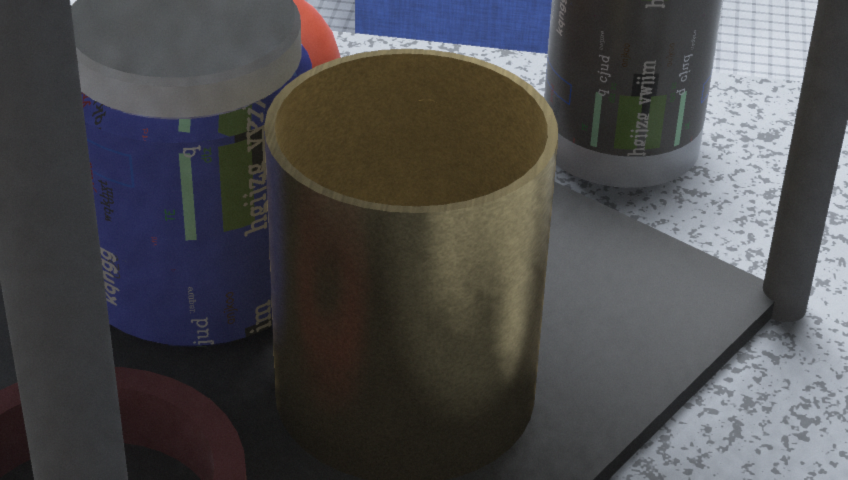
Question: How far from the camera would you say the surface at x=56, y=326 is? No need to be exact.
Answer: 0.27 m.

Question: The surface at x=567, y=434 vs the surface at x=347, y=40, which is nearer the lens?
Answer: The surface at x=567, y=434.

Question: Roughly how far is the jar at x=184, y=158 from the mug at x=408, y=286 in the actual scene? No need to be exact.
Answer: 0.09 m.

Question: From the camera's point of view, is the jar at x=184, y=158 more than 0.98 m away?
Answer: No.

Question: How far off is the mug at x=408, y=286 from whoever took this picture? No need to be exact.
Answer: 0.46 m.

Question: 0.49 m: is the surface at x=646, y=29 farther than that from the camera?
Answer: Yes.

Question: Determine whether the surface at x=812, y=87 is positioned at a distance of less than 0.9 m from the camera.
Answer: Yes.

